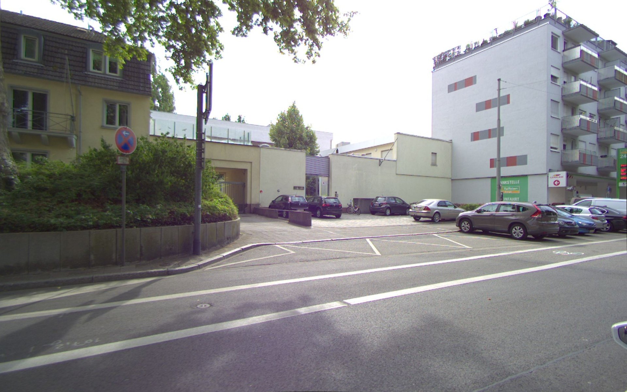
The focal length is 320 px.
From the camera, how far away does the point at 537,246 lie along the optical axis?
11.2m

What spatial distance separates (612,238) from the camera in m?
13.6

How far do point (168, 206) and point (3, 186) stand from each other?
3523 millimetres

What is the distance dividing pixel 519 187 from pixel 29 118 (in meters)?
36.2

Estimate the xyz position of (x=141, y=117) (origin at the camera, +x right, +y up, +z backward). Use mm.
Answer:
(-10888, 4870, -20104)

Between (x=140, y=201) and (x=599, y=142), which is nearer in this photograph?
(x=140, y=201)

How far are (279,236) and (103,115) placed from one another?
572 inches

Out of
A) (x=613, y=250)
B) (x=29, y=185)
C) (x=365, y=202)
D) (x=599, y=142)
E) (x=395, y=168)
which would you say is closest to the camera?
(x=29, y=185)

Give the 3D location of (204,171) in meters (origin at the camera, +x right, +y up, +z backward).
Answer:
(-3.57, 0.84, -10.33)

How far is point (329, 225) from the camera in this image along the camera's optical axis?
16.0 meters

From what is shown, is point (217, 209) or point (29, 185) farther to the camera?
point (217, 209)

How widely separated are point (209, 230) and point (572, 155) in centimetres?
3144

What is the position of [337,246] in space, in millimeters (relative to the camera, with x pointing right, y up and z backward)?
(725, -1529, -10592)

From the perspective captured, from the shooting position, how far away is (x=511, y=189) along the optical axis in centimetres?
2975

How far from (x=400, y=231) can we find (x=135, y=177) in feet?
36.6

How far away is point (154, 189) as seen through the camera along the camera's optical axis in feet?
29.5

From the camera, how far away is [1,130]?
767cm

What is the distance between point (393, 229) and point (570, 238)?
7248mm

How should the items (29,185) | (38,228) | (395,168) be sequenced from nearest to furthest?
(38,228) < (29,185) < (395,168)

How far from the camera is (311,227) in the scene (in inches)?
593

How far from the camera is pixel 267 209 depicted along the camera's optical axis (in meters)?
21.5

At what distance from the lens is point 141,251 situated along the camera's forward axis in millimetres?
7773

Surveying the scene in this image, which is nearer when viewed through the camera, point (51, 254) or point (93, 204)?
point (51, 254)
